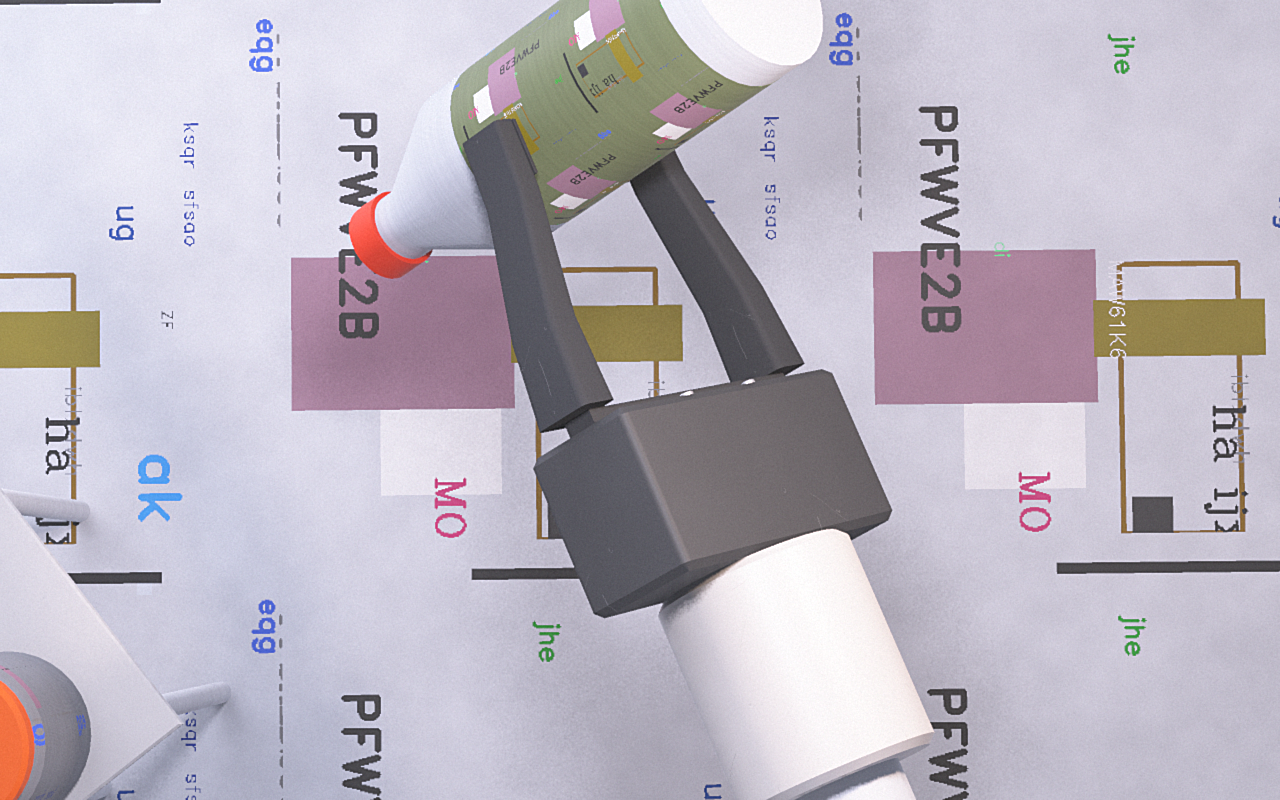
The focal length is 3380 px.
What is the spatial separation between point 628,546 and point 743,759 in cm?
8.2

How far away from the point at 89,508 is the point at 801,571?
1.756ft

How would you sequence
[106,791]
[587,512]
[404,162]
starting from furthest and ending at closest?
[106,791] > [404,162] > [587,512]

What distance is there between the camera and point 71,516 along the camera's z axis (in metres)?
1.529

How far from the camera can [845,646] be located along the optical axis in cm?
113.3

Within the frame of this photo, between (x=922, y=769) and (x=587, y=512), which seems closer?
(x=587, y=512)

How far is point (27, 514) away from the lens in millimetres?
1430

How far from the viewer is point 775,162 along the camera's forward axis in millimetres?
1581

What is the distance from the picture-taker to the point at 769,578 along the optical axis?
1.133 m

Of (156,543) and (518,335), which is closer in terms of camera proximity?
(518,335)

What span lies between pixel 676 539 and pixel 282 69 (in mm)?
542

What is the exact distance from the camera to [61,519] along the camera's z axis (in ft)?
4.984

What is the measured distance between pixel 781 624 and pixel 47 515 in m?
0.460

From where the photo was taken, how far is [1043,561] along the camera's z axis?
5.152 ft

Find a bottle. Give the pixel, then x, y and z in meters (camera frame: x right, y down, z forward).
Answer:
(580, 110), at (-0.020, -0.099, 1.155)

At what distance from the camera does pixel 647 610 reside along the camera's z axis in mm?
1569

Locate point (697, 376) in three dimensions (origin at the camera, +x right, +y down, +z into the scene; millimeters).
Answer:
(27, -11, 1575)

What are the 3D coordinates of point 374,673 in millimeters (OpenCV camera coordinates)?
(-123, 127, 1568)
